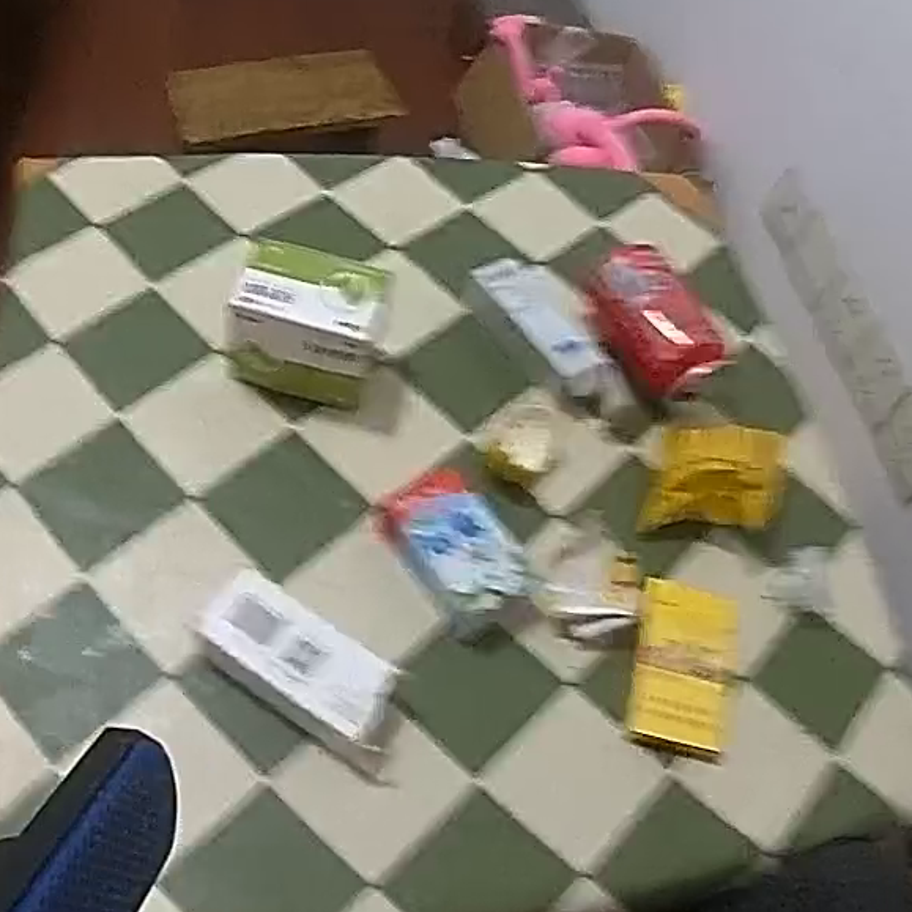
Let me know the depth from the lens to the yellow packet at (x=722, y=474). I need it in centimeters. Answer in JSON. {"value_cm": 59.7}
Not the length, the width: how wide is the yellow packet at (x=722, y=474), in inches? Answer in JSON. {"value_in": 3.3}
